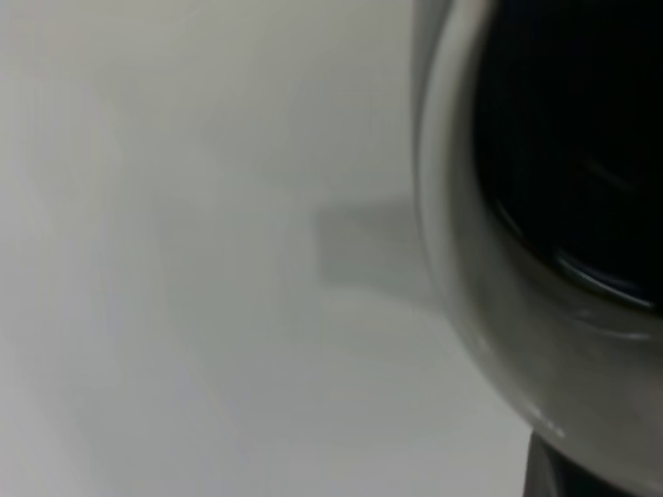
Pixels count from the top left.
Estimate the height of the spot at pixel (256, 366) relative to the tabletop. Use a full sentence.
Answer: Relative to the tabletop, the height of the spot at pixel (256, 366) is 0.0 inches.
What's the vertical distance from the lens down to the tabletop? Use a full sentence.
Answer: The lens's height over the tabletop is 6.6 inches.
